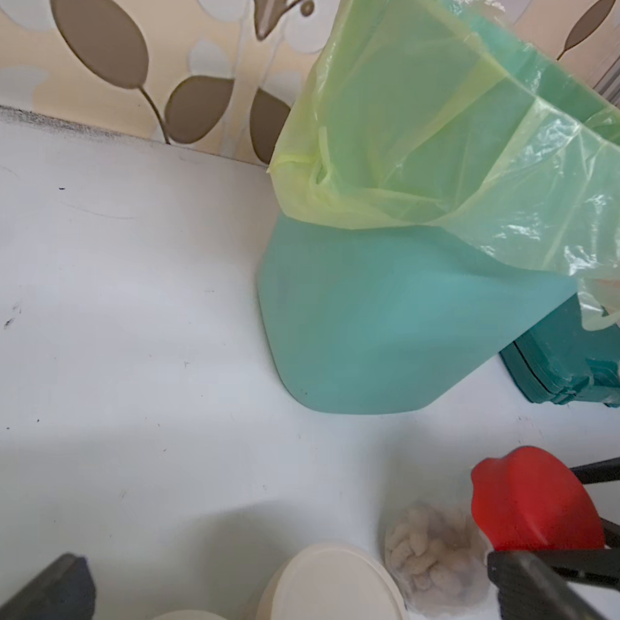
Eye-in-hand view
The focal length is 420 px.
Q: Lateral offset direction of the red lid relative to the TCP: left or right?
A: right
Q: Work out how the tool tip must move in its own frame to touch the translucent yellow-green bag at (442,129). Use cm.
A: right by 6.8; up by 8.1; forward by 15.4
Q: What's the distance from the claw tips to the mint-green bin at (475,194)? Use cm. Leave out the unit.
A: 16.7
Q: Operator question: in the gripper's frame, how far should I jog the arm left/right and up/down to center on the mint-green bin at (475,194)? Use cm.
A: right by 8.1; up by 5.7
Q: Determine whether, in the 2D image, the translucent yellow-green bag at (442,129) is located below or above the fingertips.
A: above
